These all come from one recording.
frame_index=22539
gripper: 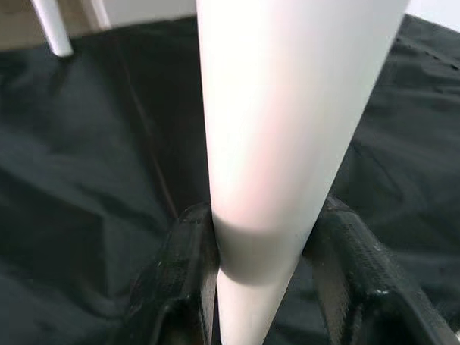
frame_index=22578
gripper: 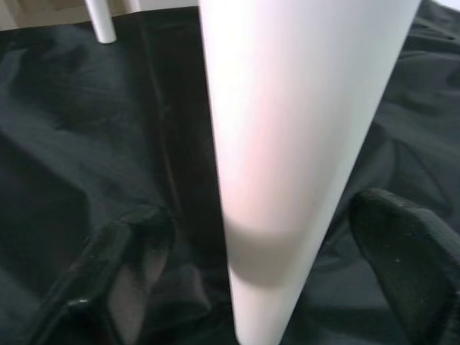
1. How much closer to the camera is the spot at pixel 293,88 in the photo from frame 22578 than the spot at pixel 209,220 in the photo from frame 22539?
0.9 inches
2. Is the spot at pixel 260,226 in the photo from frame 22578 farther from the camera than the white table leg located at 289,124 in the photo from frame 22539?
yes
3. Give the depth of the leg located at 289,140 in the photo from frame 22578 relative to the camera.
2.5 inches
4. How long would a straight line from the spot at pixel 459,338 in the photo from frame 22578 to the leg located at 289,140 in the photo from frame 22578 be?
2.0 inches
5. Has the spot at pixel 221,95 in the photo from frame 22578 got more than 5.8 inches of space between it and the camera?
no
